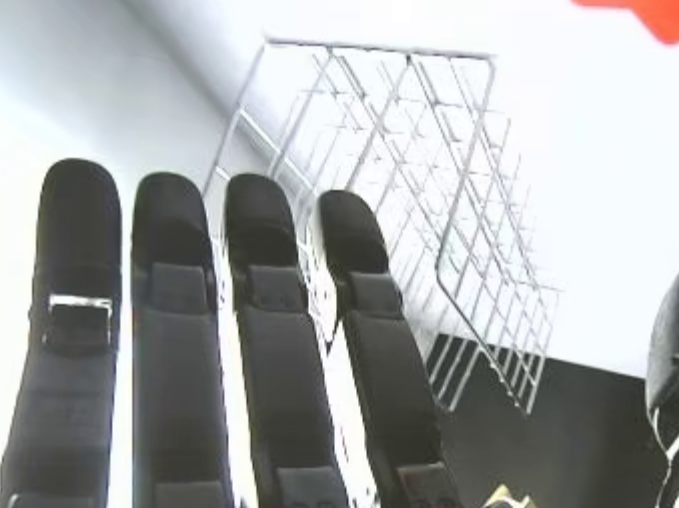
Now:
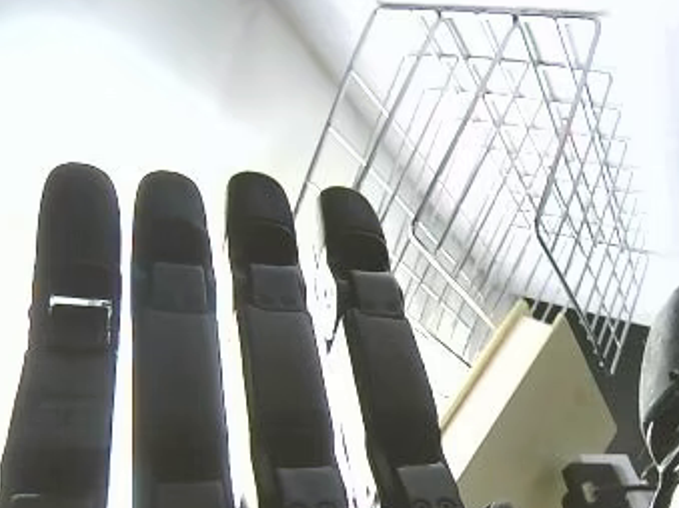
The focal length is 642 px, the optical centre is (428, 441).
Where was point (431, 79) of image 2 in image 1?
[326, 116]
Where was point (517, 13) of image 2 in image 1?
[410, 52]
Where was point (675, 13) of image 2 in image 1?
[568, 55]
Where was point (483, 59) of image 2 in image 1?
[378, 97]
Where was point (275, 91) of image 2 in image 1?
[161, 127]
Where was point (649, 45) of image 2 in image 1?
[544, 87]
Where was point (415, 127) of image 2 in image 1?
[313, 163]
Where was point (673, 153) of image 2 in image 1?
[575, 194]
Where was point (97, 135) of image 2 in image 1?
out of view
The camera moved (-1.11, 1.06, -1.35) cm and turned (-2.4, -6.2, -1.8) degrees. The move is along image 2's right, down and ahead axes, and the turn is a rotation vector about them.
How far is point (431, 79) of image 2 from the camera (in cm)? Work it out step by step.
In image 1: (326, 116)
Lens distortion: too large to triangulate
Estimated depth ≈ 28.7 cm
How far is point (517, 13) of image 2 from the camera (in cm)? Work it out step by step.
In image 1: (410, 52)
Lens distortion: too large to triangulate
Estimated depth ≈ 22.6 cm
